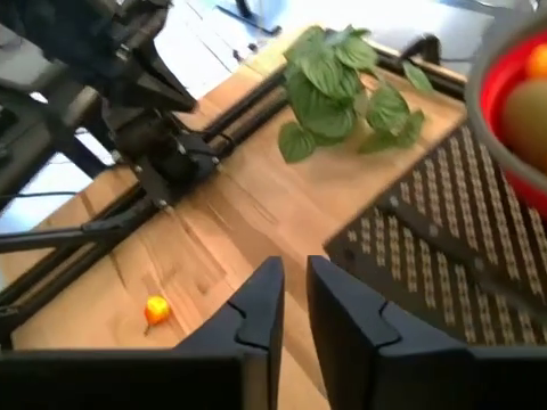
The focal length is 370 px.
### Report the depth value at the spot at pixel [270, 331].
approx. 6.3 centimetres

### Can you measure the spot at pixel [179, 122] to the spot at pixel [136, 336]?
approx. 37.6 centimetres

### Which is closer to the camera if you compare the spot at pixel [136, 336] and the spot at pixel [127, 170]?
the spot at pixel [136, 336]

